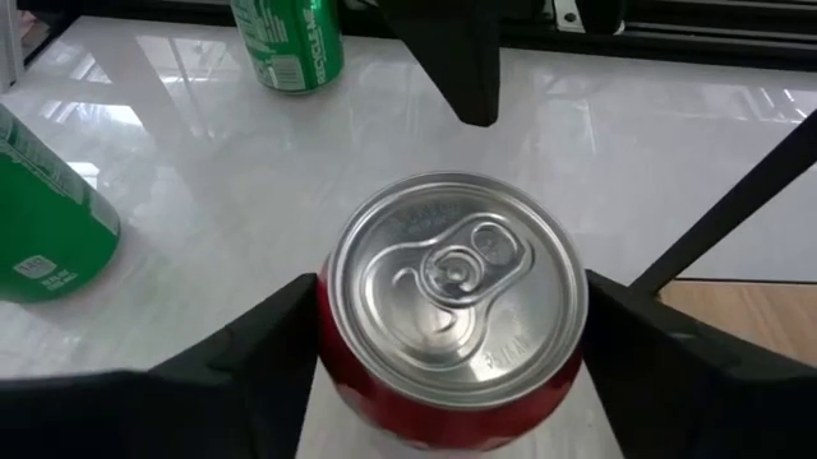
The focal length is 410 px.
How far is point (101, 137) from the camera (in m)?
0.271
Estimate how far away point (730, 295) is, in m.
0.164
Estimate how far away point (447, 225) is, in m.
0.093
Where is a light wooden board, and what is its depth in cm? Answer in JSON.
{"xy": [764, 313], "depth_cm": 16.0}
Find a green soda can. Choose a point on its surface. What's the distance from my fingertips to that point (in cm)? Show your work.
Where the fingertips would meet: pixel (448, 299), depth ≈ 10.9 cm
Green soda can: pixel (287, 27), depth ≈ 25.0 cm
Ahead = object depth - fingertip depth = 25.0 - 10.9 = 14.1 cm
Right of the fingertips ≈ -8.5 cm
Down from the fingertips ≈ -14.3 cm
Distance = √(ahead² + right² + down²) = √(14.1² + (-8.5)² + (-14.3)²) = 21.8 cm
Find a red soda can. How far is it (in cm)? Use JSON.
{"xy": [452, 297], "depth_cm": 8.4}
